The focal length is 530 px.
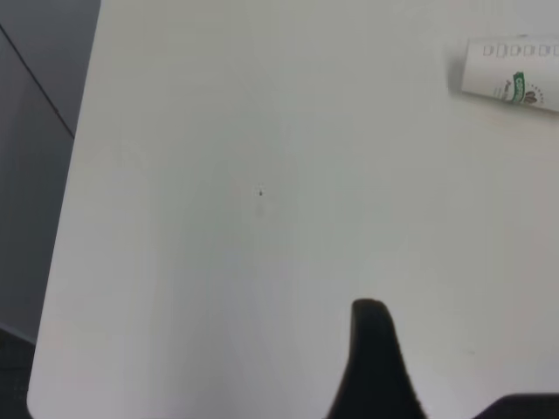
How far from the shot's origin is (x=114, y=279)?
1.817 feet

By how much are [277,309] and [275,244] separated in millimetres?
70

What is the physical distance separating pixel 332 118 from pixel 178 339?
30.3cm

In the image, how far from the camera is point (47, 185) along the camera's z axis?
109.8cm

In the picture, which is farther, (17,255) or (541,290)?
(17,255)

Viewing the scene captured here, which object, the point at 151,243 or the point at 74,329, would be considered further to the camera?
the point at 151,243

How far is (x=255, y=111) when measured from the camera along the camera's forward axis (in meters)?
0.64

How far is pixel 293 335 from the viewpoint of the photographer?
0.52 metres

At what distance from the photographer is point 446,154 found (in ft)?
1.98

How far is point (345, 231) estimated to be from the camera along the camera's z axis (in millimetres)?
568

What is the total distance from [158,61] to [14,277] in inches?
23.08

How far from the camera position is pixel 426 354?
20.15 inches

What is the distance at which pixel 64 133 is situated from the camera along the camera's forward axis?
1155 mm

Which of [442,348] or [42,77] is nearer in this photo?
[442,348]

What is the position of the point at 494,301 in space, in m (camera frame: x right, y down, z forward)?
(0.206, 0.085, 0.531)

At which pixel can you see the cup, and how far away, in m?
[516, 75], 0.582 m

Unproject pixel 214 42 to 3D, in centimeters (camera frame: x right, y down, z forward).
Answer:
(-9.0, -22.1, 68.3)

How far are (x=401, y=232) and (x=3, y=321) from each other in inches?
31.80
